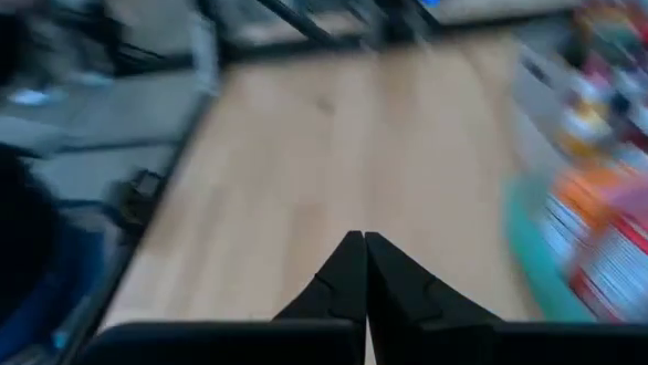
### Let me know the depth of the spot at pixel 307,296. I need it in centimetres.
roughly 6.6 centimetres

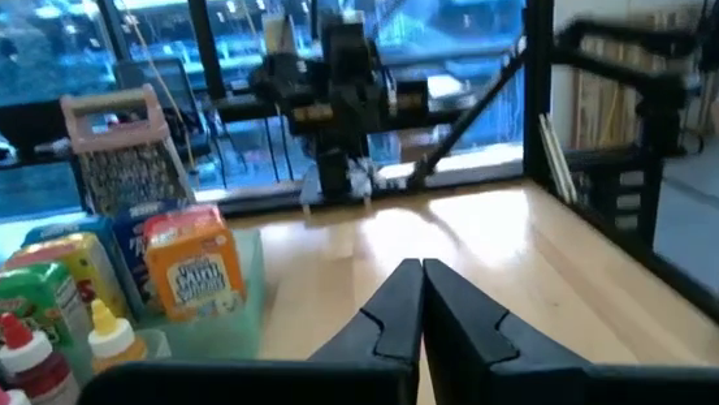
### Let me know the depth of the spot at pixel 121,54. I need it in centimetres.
roughly 310.3 centimetres

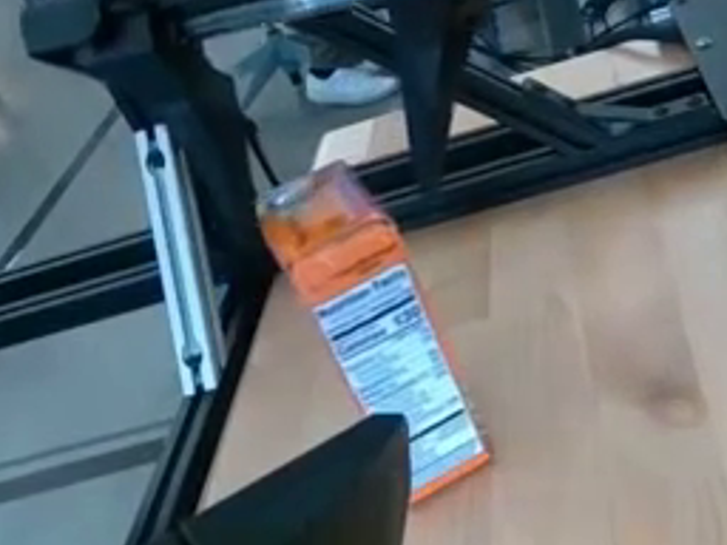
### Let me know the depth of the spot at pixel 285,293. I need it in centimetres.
roughly 57.7 centimetres

